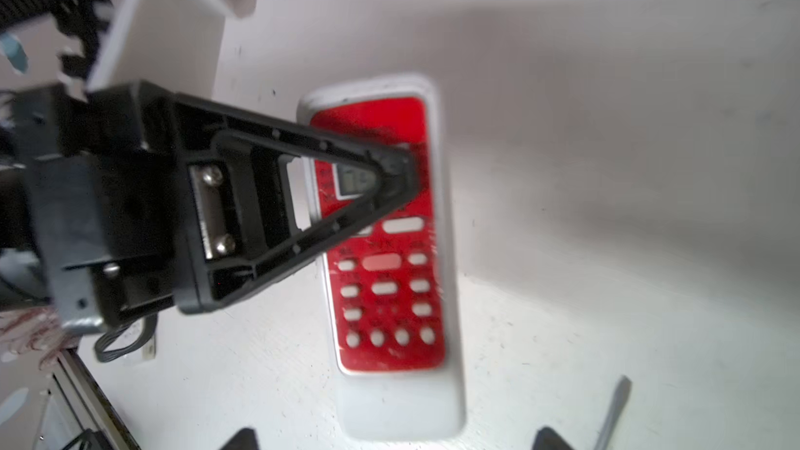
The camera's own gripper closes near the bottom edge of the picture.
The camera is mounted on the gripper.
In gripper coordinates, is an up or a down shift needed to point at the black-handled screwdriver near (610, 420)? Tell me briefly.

The gripper should go down.

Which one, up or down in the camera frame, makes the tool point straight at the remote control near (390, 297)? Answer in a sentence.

To line up on the remote control near (390, 297), the camera view shows the gripper should go up.

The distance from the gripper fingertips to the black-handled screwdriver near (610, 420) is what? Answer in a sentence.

The distance from the fingertips to the black-handled screwdriver near (610, 420) is 15.2 cm.

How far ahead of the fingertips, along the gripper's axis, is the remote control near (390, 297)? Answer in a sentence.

The along-axis distance from the fingertips to the remote control near (390, 297) works out to 4.1 cm.

